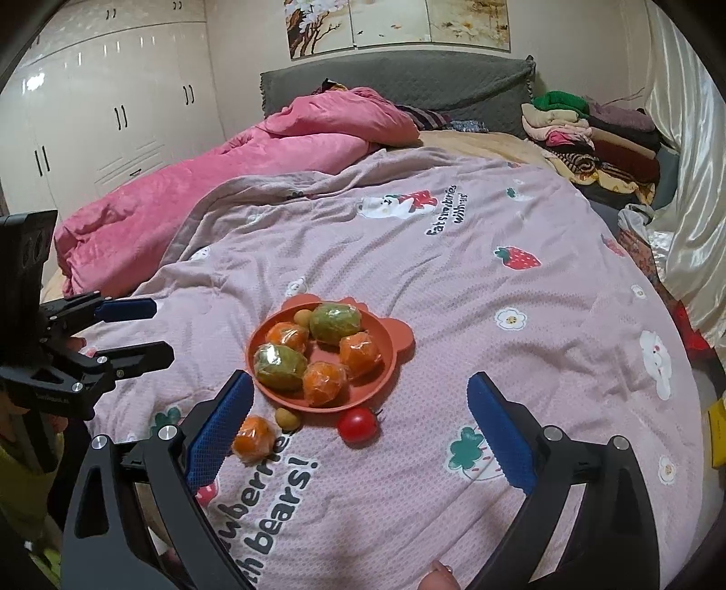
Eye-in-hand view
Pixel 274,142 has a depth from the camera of 612 millimetres.
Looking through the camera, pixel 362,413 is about 204 millimetres away.
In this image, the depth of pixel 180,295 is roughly 381 millimetres.
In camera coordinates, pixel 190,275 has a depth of 388 millimetres.
